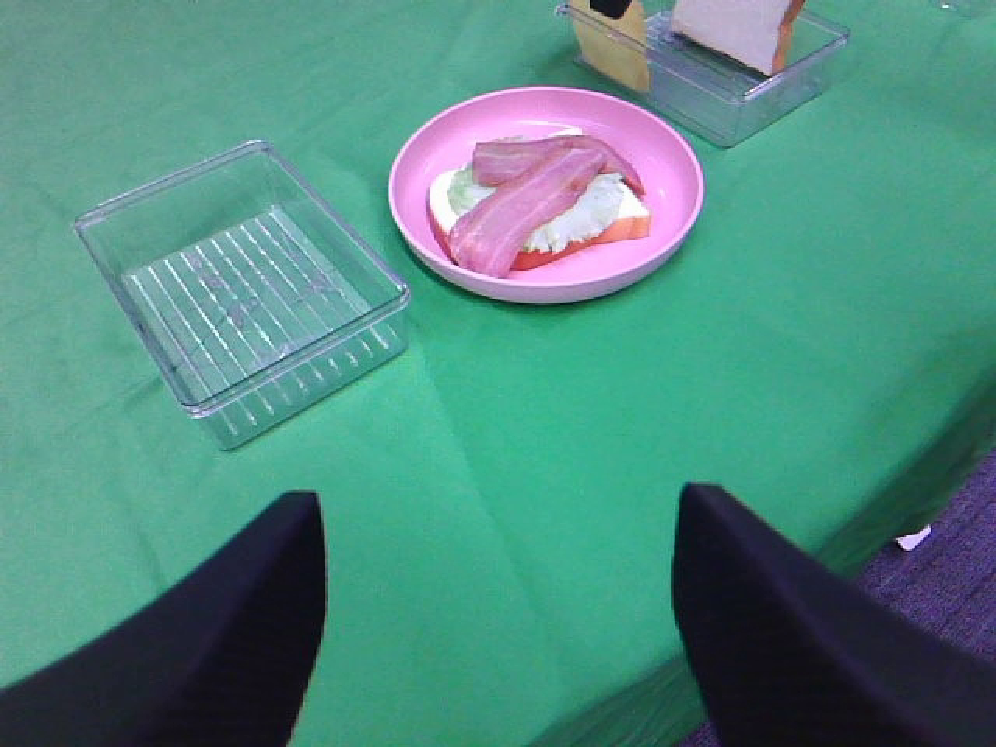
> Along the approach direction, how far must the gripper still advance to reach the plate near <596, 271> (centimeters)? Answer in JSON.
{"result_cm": 37.3}
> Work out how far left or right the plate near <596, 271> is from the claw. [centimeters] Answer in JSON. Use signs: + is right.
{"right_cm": 7.1}
